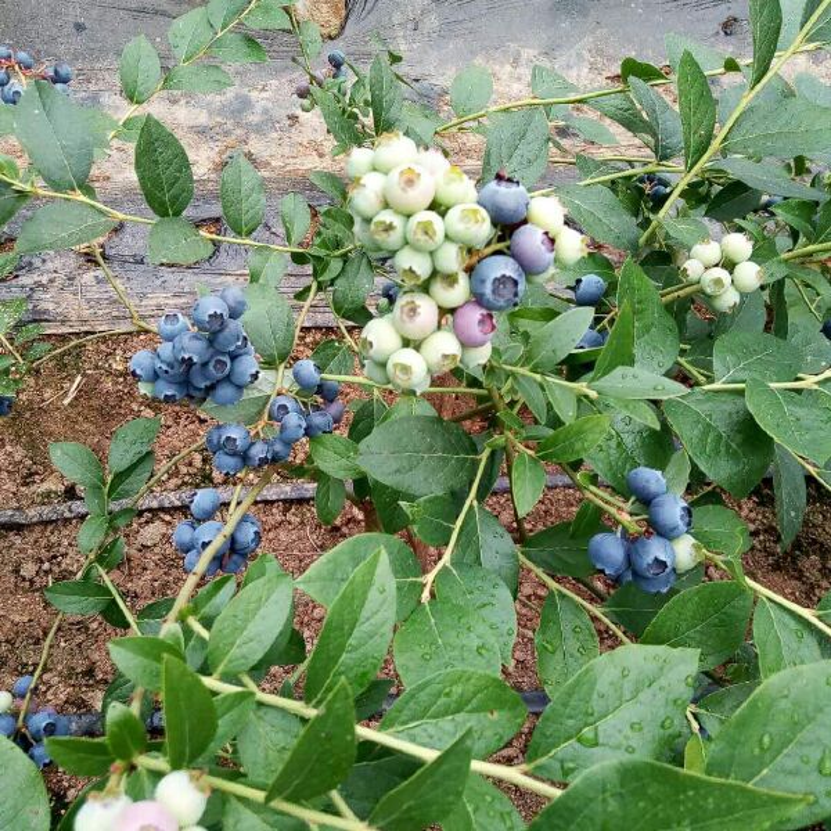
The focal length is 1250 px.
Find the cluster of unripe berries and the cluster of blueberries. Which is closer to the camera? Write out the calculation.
Cluster of unripe berries: at (443, 255), depth ≈ 33.7 cm
Cluster of blueberries: at (201, 353), depth ≈ 40.2 cm
Depths: 33.7 < 40.2
Closer: cluster of unripe berries
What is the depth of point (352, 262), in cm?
50.3
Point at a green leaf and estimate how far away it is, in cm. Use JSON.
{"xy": [615, 712], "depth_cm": 32.5}
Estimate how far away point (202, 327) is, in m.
0.399
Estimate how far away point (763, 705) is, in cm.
30.3
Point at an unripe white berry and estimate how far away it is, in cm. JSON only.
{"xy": [182, 797], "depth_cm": 28.4}
